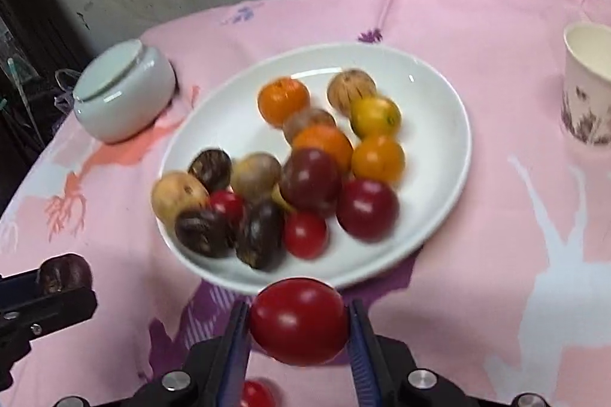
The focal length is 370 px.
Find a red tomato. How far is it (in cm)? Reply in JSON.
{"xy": [298, 321], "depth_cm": 11.0}
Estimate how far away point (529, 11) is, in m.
0.32
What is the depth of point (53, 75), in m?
1.10
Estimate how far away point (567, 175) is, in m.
0.22
